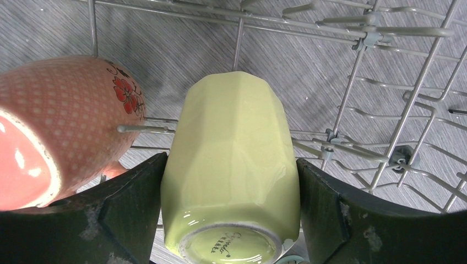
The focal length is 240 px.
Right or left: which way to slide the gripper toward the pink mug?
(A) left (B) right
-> A
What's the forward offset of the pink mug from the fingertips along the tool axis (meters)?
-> 0.006 m
